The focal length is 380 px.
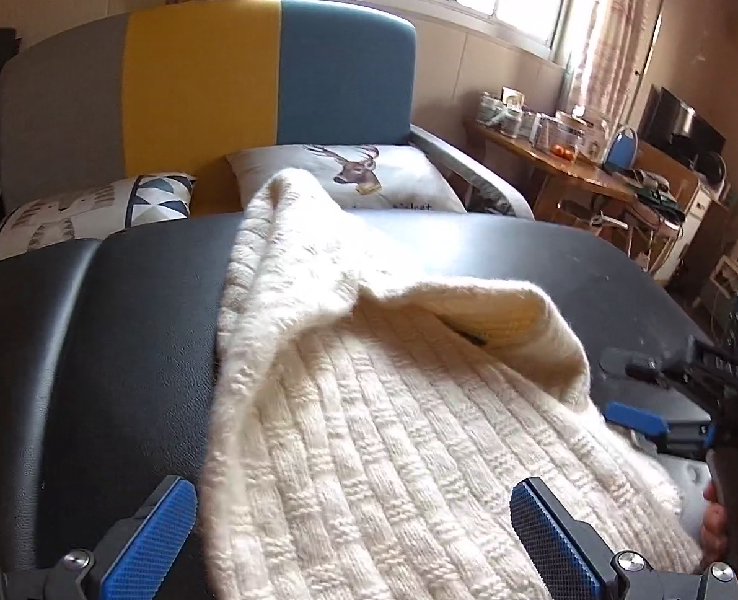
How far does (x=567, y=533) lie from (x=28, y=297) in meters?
0.450

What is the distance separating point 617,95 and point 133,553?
1901mm

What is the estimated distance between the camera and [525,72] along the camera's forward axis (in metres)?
1.308

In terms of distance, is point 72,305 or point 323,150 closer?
point 72,305

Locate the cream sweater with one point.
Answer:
(384,458)

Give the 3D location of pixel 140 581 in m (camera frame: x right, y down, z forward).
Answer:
(-0.053, 0.063, 0.058)

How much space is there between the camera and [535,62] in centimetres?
129.4

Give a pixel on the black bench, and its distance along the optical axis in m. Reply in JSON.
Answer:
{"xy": [43, 334], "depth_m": 0.242}

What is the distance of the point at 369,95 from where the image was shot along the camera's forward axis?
0.943 metres

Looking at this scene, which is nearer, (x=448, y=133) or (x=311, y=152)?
(x=311, y=152)

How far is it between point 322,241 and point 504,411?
17.5cm

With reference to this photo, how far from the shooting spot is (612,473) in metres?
0.166

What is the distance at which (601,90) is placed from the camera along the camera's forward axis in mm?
1195

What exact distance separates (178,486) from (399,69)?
112.4 cm

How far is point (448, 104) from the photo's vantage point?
4.283 ft

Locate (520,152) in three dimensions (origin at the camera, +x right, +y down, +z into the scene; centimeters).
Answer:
(49.1, -50.0, 111.7)

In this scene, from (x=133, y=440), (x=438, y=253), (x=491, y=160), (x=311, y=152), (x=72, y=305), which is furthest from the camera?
(x=491, y=160)

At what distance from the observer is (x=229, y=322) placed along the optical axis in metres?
0.258

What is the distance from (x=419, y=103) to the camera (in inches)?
50.03
